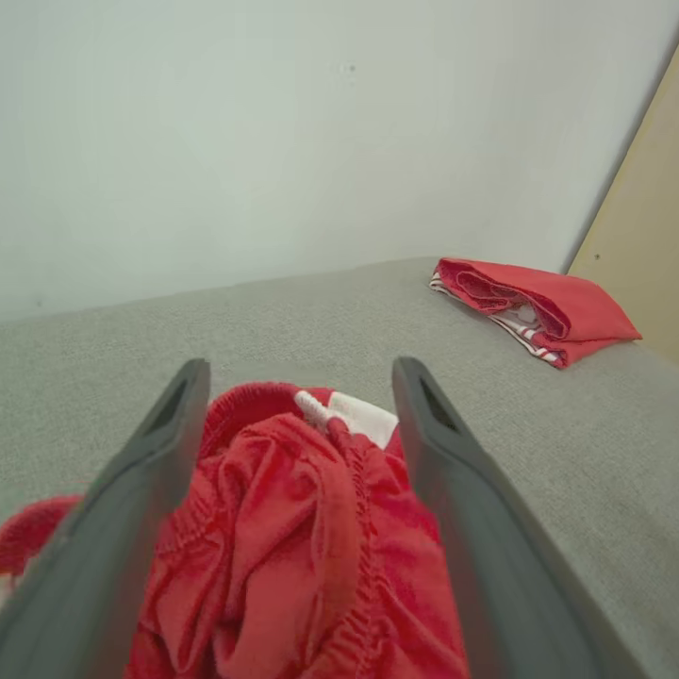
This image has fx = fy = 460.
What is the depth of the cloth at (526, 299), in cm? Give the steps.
True span ≈ 17.4 cm
Edge pixels: (448, 258), (611, 344)
Span in pixels = √((611 - 448)² + (344 - 258)²) = 184 px
Distance from the camera = focal length × true span / span in pixels = 460 × 17.4 / 184 = 43.5 cm
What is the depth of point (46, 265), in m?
0.510
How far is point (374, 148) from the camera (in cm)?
68.3
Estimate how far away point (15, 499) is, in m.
0.195
